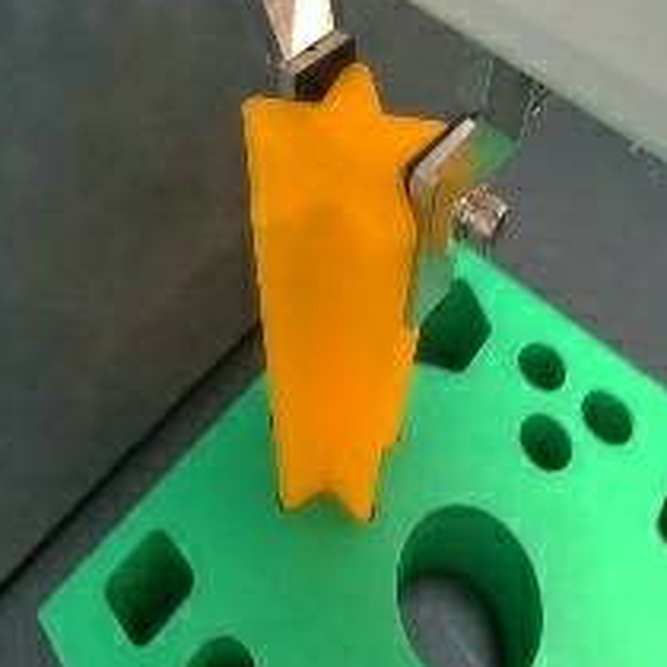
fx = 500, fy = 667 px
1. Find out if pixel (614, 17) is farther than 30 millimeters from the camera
yes
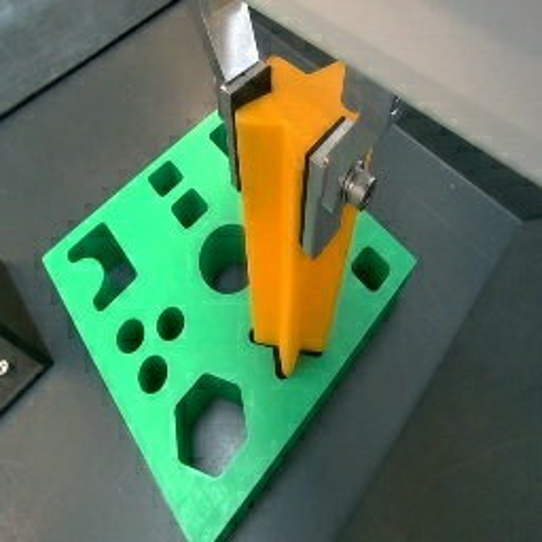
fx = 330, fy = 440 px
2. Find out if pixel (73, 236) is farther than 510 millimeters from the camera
no
